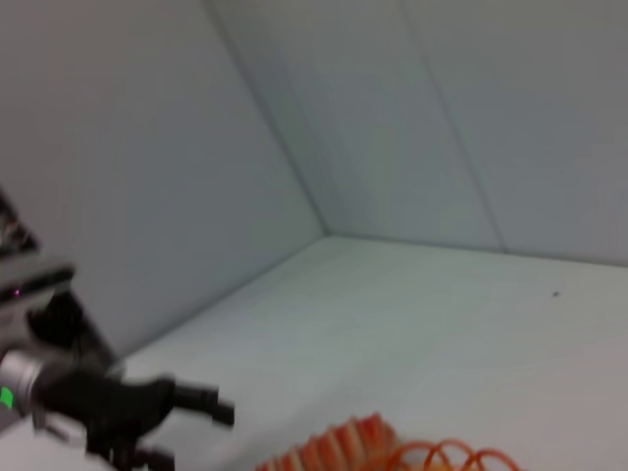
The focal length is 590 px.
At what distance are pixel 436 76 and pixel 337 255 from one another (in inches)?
14.77

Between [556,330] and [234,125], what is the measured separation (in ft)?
2.11

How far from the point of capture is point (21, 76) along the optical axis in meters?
0.84

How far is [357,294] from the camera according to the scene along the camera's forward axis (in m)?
0.75

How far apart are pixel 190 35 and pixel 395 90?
16.58 inches

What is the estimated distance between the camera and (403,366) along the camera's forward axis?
55.3cm

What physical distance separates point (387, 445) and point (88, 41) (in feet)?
2.43

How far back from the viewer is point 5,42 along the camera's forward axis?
32.65 inches

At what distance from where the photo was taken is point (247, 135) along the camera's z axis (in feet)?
3.26

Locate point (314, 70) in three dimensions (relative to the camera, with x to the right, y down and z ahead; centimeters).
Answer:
(-0.8, -22.4, 80.1)

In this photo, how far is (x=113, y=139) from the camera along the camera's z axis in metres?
0.90

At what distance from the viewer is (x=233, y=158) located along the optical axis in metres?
0.98

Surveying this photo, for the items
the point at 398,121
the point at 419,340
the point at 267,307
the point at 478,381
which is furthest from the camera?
the point at 267,307

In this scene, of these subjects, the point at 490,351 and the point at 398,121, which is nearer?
the point at 490,351

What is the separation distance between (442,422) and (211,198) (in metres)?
0.61

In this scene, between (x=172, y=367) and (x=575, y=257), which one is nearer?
(x=575, y=257)

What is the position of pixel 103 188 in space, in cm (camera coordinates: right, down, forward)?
(-32.6, -7.2, 89.7)

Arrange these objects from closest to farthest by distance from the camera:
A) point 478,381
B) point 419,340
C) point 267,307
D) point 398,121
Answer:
point 478,381 → point 419,340 → point 398,121 → point 267,307

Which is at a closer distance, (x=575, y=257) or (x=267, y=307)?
(x=575, y=257)

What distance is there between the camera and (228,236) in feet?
3.23

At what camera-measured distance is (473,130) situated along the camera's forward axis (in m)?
0.62

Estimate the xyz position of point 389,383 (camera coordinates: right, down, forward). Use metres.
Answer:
(0.062, 0.132, 0.538)

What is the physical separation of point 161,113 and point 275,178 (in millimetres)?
211
